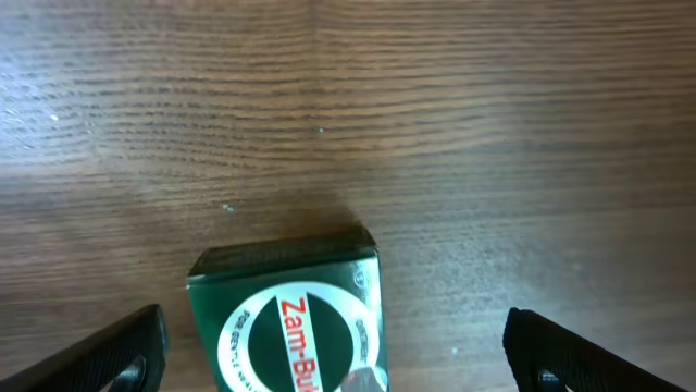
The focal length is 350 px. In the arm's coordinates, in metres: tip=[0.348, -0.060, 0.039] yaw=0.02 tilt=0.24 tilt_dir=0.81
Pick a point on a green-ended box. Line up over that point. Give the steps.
Green-ended box: pixel (286, 295)
Where the gripper would land: (332, 283)
Error right in the picture ≈ -0.015 m
Error up in the picture ≈ -0.003 m
Picture right, in the arm's axes = (cos(yaw), sin(yaw)) = (cos(0.02), sin(0.02)) = (1.000, 0.020)
Picture up, in the arm's axes = (-sin(yaw), cos(yaw)) = (-0.020, 1.000)
Move = error right × picture right + error up × picture up = -0.015 × (1.000, 0.020) + (-0.003) × (-0.020, 1.000) = (-0.015, -0.003) m
Target = tip + move = (0.348, -0.060) + (-0.015, -0.003) = (0.333, -0.063) m
Distance to move = √((-0.015)² + (-0.003)²) = 0.015 m
Lined up already (within 0.02 m)? 0.015 < 0.02, so yes
